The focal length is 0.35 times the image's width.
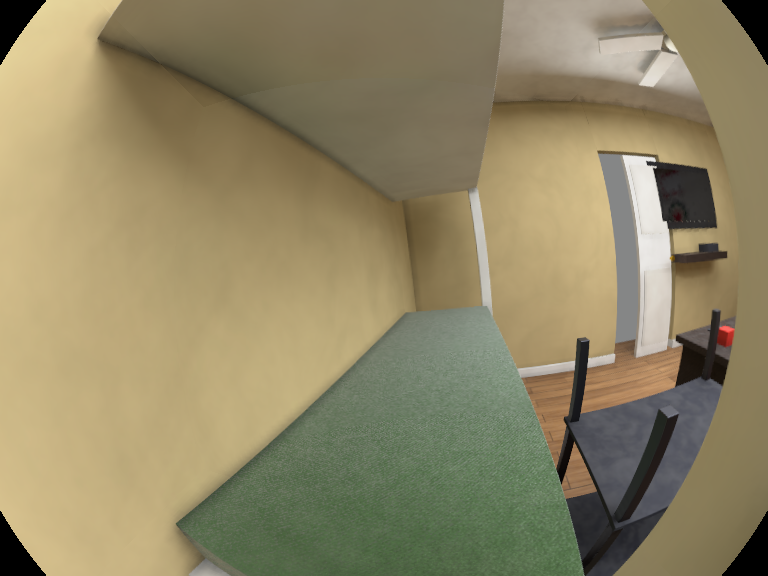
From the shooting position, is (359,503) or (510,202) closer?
(359,503)

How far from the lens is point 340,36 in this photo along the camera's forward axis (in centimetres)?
36.2

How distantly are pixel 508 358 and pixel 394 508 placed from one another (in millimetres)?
697

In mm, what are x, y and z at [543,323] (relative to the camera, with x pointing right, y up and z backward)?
(1462, -325, -2138)

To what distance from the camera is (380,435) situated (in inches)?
21.75

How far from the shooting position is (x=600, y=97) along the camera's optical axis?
1.53m

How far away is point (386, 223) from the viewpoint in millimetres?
1765

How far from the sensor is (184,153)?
375 mm

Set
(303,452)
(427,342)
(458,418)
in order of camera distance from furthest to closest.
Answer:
1. (427,342)
2. (458,418)
3. (303,452)

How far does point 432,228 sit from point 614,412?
2.08m

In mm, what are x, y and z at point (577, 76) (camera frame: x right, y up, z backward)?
(1651, 1805, -1333)

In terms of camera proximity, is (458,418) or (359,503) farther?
(458,418)

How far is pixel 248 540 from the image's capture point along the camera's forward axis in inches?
9.58

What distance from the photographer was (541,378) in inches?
82.61

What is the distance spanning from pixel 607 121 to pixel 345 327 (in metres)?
3.10

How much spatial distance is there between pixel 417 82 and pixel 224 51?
480 millimetres

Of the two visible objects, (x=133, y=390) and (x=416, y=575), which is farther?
(x=133, y=390)

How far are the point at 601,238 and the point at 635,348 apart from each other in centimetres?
123.0

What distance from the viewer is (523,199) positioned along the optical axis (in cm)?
206.4

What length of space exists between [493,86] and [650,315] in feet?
9.10

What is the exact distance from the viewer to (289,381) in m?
0.66

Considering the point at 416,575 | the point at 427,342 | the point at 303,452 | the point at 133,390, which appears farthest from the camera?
the point at 427,342

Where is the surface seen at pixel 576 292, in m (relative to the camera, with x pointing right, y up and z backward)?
(1.765, -0.041, -2.013)
